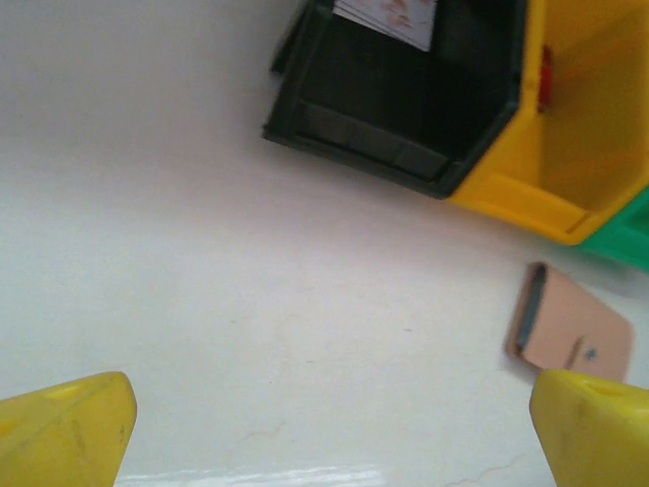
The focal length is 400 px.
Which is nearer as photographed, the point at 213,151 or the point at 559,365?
the point at 213,151

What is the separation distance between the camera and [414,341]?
0.851 ft

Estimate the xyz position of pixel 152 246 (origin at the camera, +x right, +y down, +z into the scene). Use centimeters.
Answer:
(-8.8, 0.2, 20.3)

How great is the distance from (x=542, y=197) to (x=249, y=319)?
20.0cm

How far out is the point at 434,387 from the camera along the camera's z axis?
0.859 feet

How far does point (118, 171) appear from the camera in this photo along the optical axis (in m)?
0.200

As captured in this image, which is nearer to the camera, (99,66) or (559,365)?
(99,66)

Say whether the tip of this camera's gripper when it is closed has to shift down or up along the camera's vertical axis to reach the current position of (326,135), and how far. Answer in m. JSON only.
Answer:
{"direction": "up", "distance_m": 0.092}

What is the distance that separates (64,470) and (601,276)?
0.397m

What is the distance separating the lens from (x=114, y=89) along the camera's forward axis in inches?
8.00

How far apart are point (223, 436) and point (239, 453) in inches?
0.50

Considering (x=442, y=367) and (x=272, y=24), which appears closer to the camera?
(x=272, y=24)

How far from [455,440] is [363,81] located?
0.245 meters

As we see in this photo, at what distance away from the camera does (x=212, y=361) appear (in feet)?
0.683

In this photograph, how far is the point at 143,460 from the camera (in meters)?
0.191

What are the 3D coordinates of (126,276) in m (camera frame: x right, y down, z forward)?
(-0.098, 0.017, 0.196)

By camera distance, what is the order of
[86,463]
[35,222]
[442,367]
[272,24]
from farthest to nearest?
[442,367]
[272,24]
[35,222]
[86,463]

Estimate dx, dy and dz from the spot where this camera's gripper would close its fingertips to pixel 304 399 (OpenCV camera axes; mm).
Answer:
(-13, 54, 132)

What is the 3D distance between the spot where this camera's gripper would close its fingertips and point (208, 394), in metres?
0.135

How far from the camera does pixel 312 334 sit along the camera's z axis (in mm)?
232

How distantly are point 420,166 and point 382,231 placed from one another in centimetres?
4.9

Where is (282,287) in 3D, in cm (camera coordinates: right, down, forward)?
(-2.4, 2.5, 22.8)

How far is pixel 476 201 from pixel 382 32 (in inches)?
5.17

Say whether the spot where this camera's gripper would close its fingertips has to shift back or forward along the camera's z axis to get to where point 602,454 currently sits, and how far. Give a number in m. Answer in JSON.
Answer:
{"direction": "back", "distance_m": 0.023}

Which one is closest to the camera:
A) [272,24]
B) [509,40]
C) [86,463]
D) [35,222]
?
[86,463]

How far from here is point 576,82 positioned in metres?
0.313

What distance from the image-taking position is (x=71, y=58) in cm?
19.7
